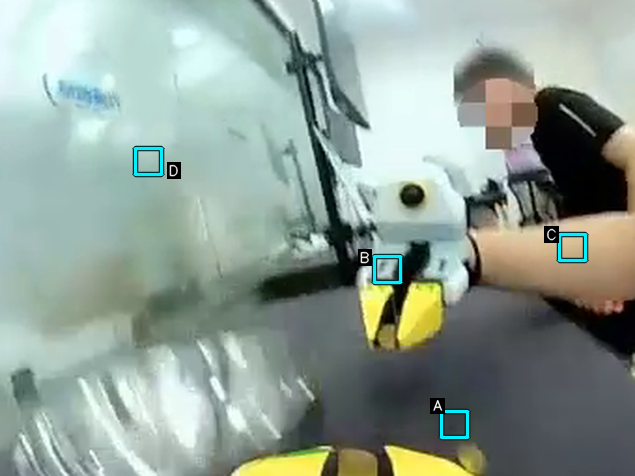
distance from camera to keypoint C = 35 centimeters
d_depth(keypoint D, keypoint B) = 59 centimeters
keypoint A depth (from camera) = 30 centimeters
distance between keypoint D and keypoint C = 91 centimeters
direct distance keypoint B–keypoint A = 15 centimeters
